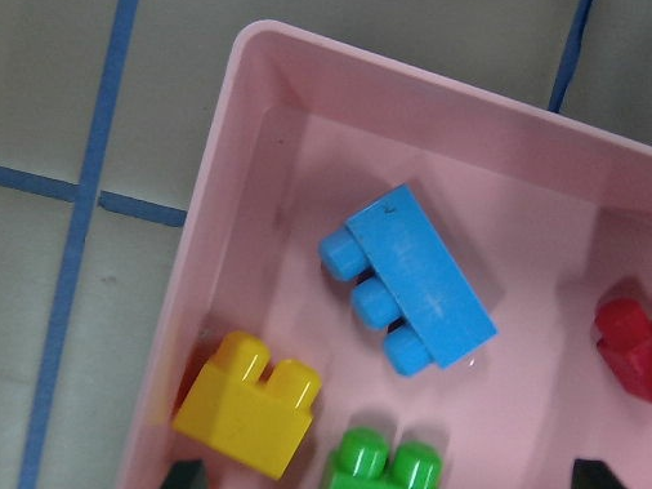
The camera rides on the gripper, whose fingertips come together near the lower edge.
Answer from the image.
Compute the distance along the gripper's forward axis from the finger tips to the yellow block @ [253, 419].

~14.3 centimetres

Is the yellow block @ [253, 419] right of the gripper or left of it?

left

